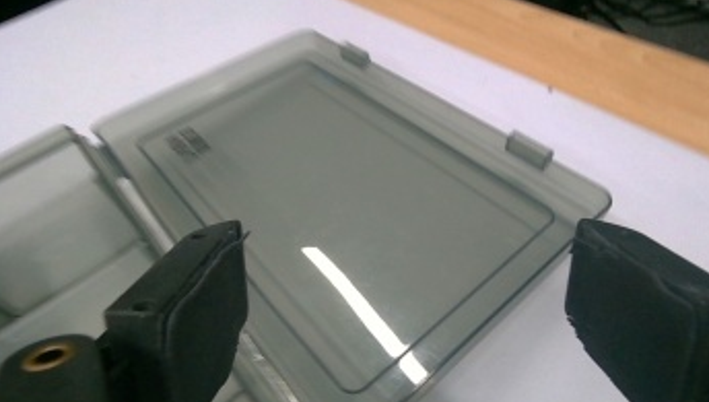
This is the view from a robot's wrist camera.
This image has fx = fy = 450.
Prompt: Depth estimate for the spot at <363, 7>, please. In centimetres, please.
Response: 36.5 cm.

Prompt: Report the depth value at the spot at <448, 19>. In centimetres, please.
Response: 33.4 cm.

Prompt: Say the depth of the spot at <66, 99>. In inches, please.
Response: 12.1 in.

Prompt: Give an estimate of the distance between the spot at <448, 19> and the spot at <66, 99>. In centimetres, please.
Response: 27.2 cm.

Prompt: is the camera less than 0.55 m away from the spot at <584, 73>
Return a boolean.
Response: True

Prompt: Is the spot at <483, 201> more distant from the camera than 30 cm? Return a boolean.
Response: False

